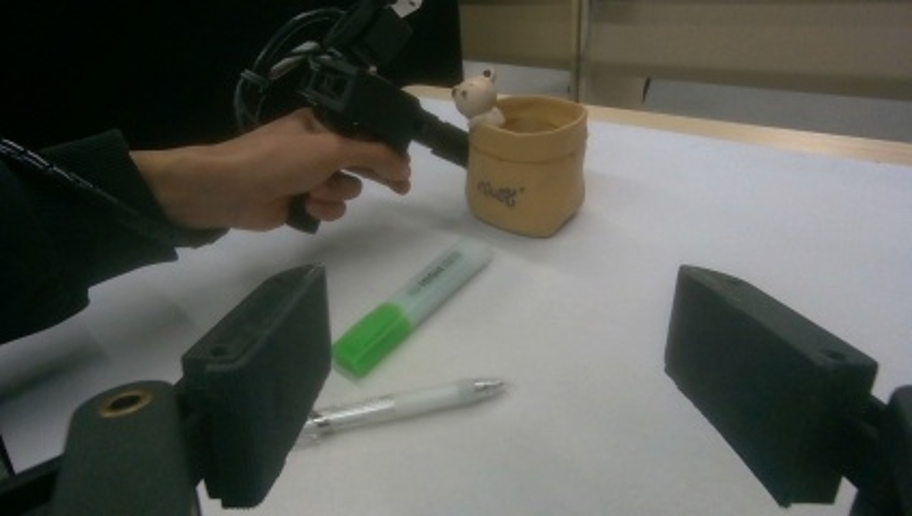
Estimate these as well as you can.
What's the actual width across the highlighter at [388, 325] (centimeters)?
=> 2.3
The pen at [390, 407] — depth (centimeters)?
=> 21.6
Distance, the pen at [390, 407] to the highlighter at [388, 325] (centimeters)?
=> 4.9
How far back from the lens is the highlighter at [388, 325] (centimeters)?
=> 25.2
